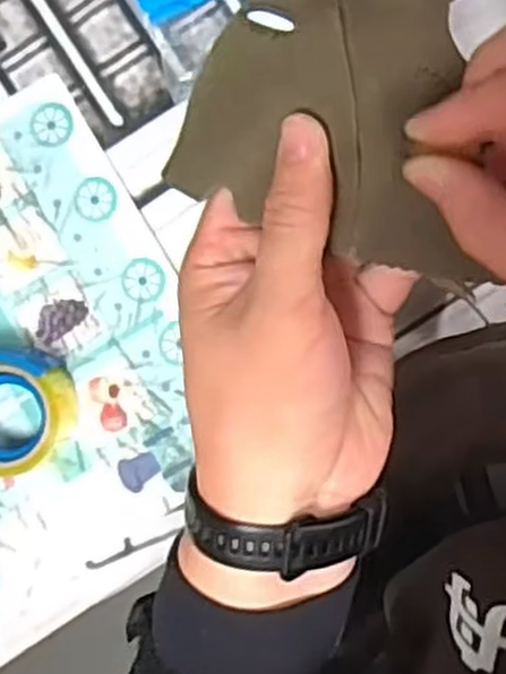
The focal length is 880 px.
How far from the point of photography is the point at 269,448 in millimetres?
281

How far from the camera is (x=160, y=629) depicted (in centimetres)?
34.1

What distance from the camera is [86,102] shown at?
821 mm

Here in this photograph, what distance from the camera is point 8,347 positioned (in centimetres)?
84.9

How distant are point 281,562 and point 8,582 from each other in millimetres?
631

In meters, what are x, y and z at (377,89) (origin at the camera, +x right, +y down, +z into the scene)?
(0.042, -0.083, 0.284)

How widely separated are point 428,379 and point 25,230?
0.459 m

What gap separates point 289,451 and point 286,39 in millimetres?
137

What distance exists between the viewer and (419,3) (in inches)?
11.06

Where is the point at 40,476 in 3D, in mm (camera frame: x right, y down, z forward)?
(-189, 123, 845)

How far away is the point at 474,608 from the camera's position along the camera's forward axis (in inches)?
14.09

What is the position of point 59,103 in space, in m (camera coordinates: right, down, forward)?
(-0.177, -0.220, 0.828)

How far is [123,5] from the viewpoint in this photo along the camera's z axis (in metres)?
0.803

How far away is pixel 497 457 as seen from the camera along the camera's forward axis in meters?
0.455

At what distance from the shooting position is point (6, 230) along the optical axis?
0.846m
